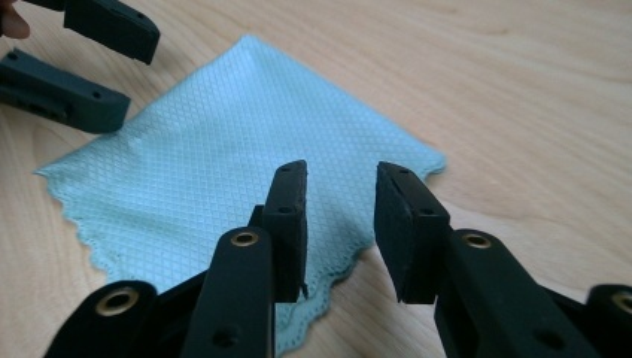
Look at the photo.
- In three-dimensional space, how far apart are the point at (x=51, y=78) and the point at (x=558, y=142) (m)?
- 0.21 m
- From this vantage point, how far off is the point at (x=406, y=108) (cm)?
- 16 cm
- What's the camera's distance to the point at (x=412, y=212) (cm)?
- 7 cm
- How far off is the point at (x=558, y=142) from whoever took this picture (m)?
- 0.14 m
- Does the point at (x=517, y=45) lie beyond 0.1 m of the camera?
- Yes
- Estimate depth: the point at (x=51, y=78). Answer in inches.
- 5 in
